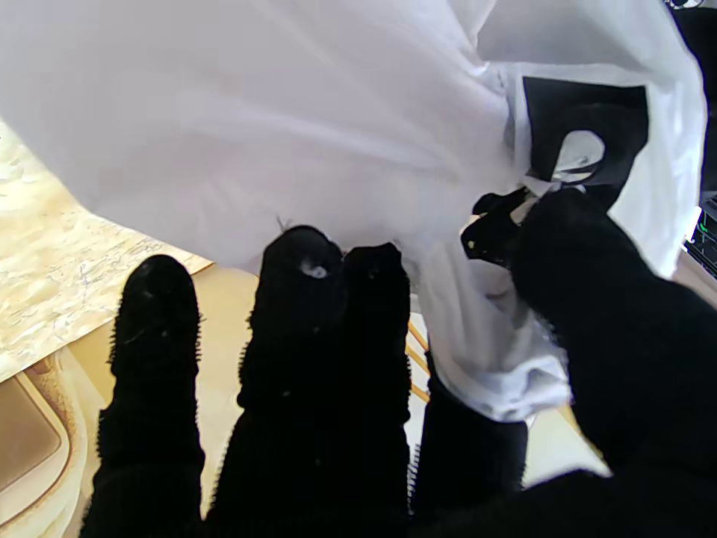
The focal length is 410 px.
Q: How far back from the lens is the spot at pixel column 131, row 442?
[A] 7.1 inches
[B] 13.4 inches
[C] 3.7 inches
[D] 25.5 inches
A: [C] 3.7 inches
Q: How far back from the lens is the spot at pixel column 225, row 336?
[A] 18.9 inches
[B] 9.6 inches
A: [A] 18.9 inches
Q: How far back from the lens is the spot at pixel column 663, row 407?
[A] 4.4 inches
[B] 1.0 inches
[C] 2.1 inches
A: [C] 2.1 inches
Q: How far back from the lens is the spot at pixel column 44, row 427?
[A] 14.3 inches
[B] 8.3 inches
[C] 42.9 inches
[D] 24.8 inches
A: [A] 14.3 inches
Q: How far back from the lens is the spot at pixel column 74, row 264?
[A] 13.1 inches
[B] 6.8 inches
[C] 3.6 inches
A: [A] 13.1 inches
